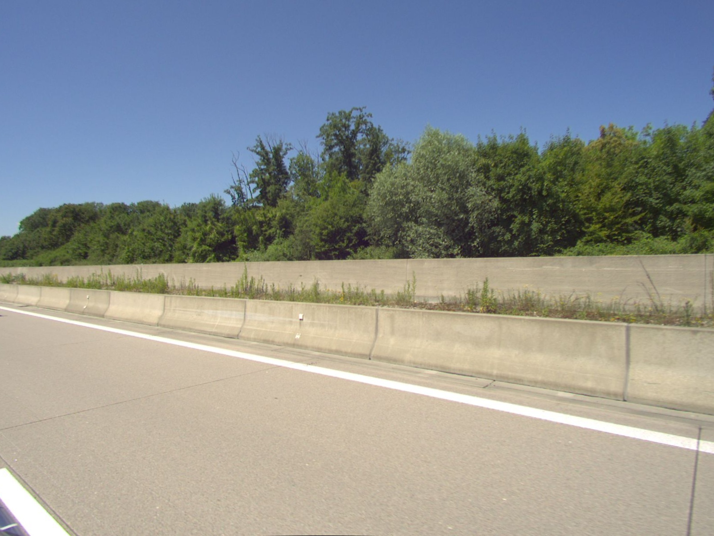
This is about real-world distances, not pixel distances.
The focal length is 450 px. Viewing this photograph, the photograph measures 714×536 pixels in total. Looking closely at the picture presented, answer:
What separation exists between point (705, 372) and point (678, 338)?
392 mm

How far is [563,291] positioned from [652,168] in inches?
1054

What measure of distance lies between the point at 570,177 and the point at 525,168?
276 cm

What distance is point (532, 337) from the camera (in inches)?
234

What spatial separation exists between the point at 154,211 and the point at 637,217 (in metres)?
59.7

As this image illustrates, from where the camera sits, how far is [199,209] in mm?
52887

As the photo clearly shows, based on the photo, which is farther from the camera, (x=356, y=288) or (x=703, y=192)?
(x=703, y=192)

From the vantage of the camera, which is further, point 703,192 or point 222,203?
point 222,203

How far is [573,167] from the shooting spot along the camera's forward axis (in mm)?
31009

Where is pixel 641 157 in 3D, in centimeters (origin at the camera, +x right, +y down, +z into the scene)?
(1827, -691, 3016)

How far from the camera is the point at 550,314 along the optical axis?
23.1 feet

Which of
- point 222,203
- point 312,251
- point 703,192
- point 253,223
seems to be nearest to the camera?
point 703,192

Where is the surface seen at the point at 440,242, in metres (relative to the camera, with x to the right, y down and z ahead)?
(5.57, -1.69, 30.49)

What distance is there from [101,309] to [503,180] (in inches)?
957

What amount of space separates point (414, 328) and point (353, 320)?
3.93 ft

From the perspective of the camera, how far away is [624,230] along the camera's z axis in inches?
1120

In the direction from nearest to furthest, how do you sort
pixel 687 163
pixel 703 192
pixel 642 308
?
pixel 642 308 < pixel 703 192 < pixel 687 163

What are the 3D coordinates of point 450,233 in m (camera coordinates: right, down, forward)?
(6.28, -2.28, 30.82)

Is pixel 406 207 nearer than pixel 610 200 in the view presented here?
No

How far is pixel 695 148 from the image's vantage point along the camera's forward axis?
95.7 ft

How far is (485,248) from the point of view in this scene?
30.2 meters

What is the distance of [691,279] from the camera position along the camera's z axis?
6.88 metres

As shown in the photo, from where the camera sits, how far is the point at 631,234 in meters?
27.7
